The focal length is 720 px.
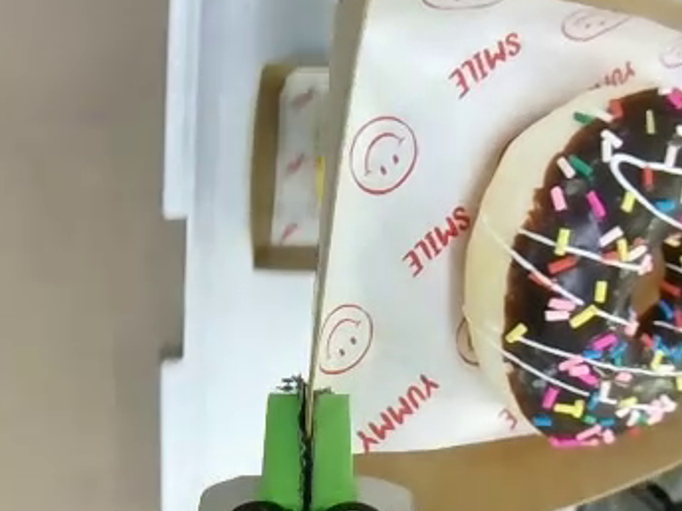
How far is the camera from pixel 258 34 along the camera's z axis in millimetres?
437

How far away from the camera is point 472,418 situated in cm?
20.5

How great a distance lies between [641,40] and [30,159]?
37.5 cm

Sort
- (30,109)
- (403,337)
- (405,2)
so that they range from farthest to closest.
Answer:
(30,109) > (403,337) > (405,2)

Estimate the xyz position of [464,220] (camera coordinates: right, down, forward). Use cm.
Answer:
(3.1, -0.9, 17.9)

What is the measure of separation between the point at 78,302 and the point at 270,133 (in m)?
0.173

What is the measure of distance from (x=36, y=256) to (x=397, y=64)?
36.3 centimetres

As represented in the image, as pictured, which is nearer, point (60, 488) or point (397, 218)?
point (397, 218)

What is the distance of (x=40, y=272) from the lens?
452 millimetres

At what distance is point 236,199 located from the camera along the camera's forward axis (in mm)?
468

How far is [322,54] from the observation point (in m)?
0.449

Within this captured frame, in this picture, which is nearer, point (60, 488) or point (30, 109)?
point (30, 109)

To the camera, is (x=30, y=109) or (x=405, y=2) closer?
(x=405, y=2)

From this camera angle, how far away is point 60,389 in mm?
480

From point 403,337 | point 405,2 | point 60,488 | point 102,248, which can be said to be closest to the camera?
point 405,2

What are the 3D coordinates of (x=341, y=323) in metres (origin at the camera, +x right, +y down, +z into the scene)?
(0.000, 0.017, 0.177)

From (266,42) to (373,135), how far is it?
0.990 ft

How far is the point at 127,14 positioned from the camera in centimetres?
42.1

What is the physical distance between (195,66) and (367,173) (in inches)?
11.35

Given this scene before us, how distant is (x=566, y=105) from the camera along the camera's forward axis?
17.2 cm

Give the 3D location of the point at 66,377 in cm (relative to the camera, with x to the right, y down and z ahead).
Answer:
(-19.3, 8.8, 47.8)

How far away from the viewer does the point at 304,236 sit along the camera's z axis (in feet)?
1.599

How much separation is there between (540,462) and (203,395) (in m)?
0.330
